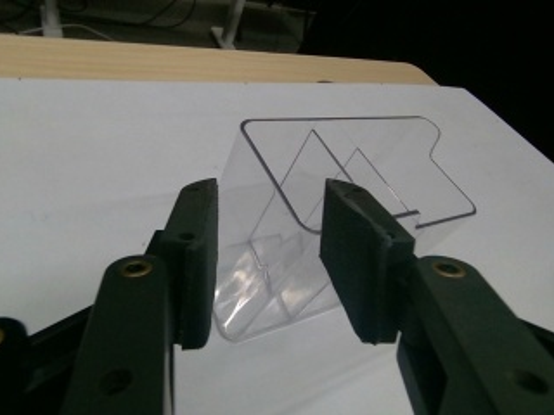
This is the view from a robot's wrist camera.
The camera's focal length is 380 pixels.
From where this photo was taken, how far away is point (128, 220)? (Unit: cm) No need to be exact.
22 cm
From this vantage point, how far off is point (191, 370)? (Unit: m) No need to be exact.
0.18 m
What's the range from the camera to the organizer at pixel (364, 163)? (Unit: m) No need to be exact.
0.22 m
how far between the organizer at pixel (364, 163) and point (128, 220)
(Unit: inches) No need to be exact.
6 in
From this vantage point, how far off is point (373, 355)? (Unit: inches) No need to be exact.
9 in
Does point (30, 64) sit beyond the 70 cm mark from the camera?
No
